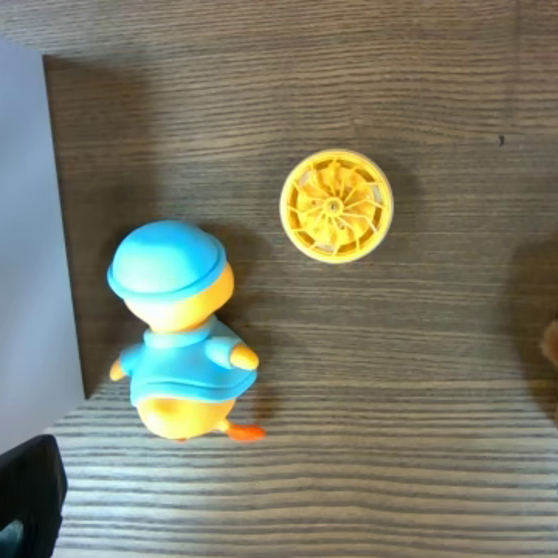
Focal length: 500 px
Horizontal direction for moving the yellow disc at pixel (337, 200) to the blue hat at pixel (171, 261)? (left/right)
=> left
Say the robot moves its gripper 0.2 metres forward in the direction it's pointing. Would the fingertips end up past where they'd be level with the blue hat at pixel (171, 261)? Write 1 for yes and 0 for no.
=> 1
